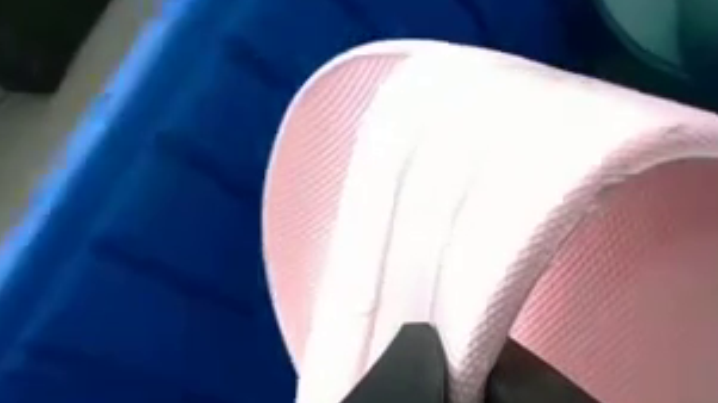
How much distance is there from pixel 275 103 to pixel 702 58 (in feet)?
0.423

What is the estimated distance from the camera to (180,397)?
0.733 feet

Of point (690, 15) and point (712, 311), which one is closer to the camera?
point (712, 311)

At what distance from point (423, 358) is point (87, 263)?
13.0 centimetres

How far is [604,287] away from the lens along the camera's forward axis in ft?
0.466

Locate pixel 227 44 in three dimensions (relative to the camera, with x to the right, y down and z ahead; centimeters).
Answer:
(-3.4, -4.1, 20.6)

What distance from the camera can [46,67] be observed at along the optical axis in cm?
244.1

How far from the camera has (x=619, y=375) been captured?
145 millimetres

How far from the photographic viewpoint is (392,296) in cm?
12.0

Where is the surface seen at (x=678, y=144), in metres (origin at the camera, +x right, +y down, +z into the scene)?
(0.040, -0.007, 0.096)

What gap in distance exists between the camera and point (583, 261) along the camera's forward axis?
5.59 inches

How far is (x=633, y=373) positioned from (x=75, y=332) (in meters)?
0.135

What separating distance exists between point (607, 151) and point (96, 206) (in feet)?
0.462

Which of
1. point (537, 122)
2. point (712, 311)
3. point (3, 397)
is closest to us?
point (537, 122)

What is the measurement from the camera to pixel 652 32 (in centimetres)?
25.0

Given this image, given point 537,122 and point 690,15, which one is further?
point 690,15

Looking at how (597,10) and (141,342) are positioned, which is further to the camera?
(597,10)

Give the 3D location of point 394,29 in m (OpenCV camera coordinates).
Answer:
(0.011, -0.053, 0.238)

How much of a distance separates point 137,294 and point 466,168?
0.412 feet

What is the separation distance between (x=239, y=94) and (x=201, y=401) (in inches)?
3.59

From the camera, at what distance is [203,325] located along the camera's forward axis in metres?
0.223

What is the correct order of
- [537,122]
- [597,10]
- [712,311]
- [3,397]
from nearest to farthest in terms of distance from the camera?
[537,122] → [712,311] → [3,397] → [597,10]

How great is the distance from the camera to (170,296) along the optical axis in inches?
8.44
